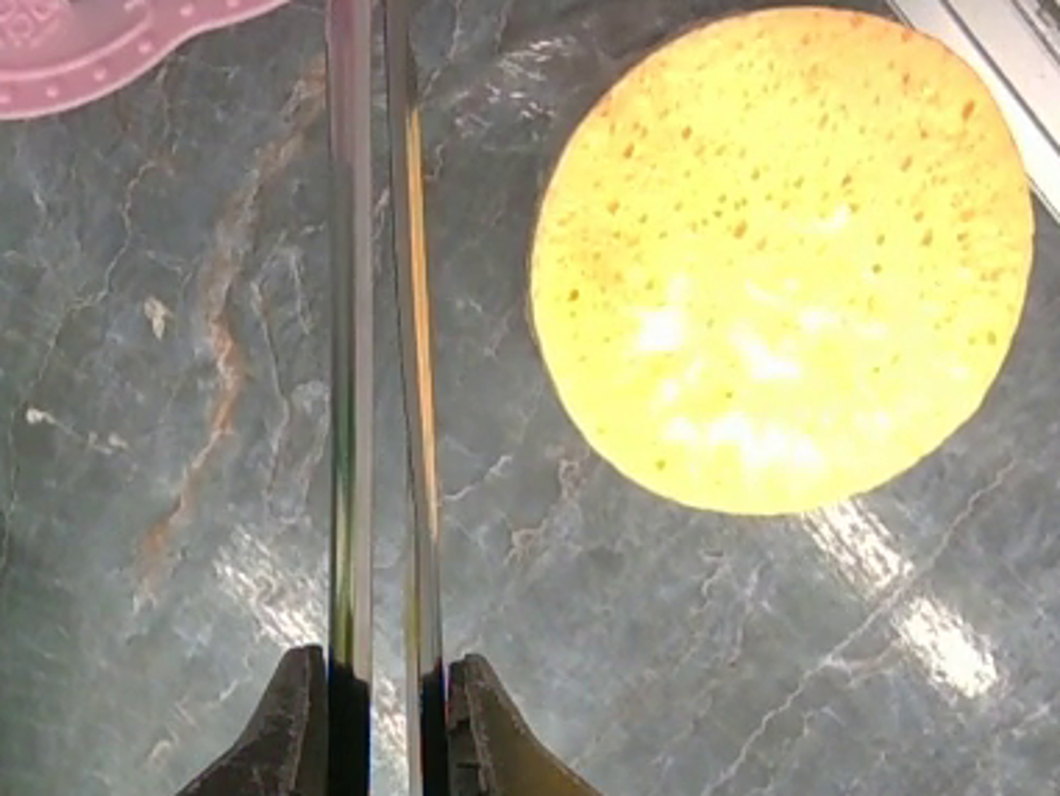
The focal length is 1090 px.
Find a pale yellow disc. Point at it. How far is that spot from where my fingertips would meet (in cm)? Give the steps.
Where the fingertips would meet: at (391, 678), depth ≈ 14.9 cm
Pale yellow disc: at (780, 265), depth ≈ 23.5 cm
Forward = object depth - fingertip depth = 23.5 - 14.9 = 8.6 cm
Right of the fingertips ≈ 8.3 cm
Down from the fingertips ≈ -7.9 cm
Distance = √(forward² + right² + down²) = √(8.6² + 8.3² + (-7.9)²) = 14.3 cm
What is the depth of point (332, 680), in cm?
13.3
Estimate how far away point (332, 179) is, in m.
0.278
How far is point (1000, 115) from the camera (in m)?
0.220
